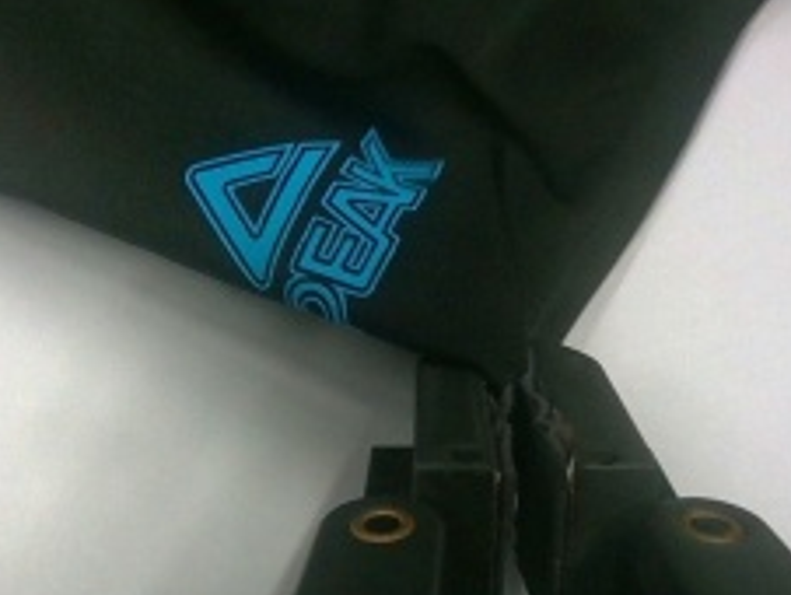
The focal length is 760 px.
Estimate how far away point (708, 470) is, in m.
0.115
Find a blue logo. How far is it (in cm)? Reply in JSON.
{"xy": [253, 187], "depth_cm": 10.1}
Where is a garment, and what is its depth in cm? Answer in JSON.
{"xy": [383, 134], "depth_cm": 11.2}
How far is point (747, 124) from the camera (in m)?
0.139
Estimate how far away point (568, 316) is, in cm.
10.6
